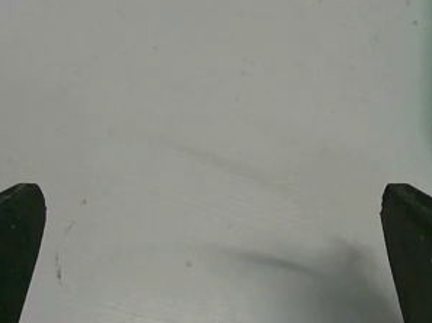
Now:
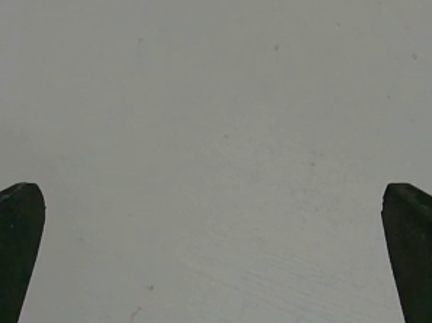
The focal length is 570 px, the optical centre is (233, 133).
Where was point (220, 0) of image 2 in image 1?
out of view
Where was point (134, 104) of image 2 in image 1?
[57, 17]
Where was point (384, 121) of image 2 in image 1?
[315, 26]
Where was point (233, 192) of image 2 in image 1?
[163, 104]
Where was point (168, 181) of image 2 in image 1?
[96, 95]
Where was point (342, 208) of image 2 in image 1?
[272, 115]
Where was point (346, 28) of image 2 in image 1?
out of view
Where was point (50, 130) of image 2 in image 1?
out of view
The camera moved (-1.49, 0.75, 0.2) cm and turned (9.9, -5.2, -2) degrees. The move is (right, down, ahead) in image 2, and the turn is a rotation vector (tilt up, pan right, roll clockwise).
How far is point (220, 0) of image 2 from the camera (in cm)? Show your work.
Same point in image 1: out of view, so can't triangulate
Depth by eye ≈ 59.2 cm
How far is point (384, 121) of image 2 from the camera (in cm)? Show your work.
Same point in image 1: (315, 26)
Lens distortion: small
Corrected for the turn = (315, 26) rotated by (-9.9, 5.2, 2) degrees = (369, 129)
Parallax in x = 369 - 384 = -15 px
Pixels from centre = 369 - 233 = 136 px
Depth = (focal length · move right - pixels from centre · move ahead) / parallax = (570 · (-1.49) - 136 · 0.2) / (-15) = (-849.3 - 27.2) / (-15) = -876.5 / (-15) = 58.4 cm
